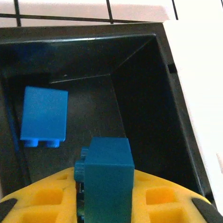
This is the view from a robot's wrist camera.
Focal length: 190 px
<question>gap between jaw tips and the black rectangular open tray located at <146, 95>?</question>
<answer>0.086 meters.</answer>
